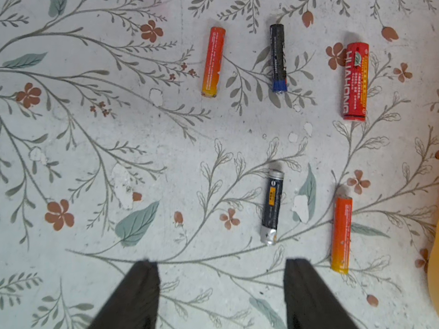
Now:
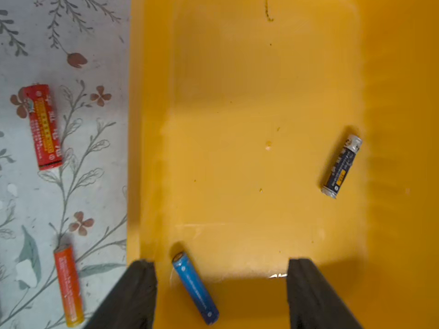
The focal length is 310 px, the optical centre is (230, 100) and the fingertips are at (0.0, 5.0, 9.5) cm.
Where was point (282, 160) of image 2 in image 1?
out of view
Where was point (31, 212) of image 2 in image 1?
[318, 155]
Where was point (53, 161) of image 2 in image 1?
[362, 114]
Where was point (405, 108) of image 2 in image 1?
out of view
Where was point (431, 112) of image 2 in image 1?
out of view
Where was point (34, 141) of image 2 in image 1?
[348, 92]
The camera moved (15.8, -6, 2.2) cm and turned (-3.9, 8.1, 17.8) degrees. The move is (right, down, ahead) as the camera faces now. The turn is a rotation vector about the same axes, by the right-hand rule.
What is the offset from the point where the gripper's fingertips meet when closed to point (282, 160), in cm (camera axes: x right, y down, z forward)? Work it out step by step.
In image 1: out of view, so can't triangulate
Depth by eye ≈ 20.6 cm
Right of the camera ≈ 3.5 cm
Down from the camera ≈ 3.7 cm
From the fingertips = (right, down, depth) - fingertips = (3.5, 3.7, 20.6) - (0.0, 5.0, 9.5) = (3.5, -1.3, 11.1) cm
If I closed now, would that point be between the fingertips? no
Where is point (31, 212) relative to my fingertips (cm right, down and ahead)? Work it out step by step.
In image 1: (318, 155)
Lens distortion: small
Corrected for the turn = (318, 155) rotated by (3.9, -8.1, -17.8) degrees = (281, 111)
Shift in x = 281 - 31 = 250 px
Pixels from centre = 281 - 230 = 51 px
Depth = (focal length × move right - pixels from centre × move ahead) / shift = (310 × 15.8 - 51 × 2.2) / 250 = (4898 - 112.2) / 250 = 4785.8 / 250 = 19.1 cm
Right of the camera ≈ -12.2 cm
Down from the camera ≈ 6.5 cm
From the fingertips = (right, down, depth) - fingertips = (-12.2, 6.5, 19.1) - (0.0, 5.0, 9.5) = (-12.2, 1.5, 9.6) cm
If I closed now, would that point be between the fingertips? no
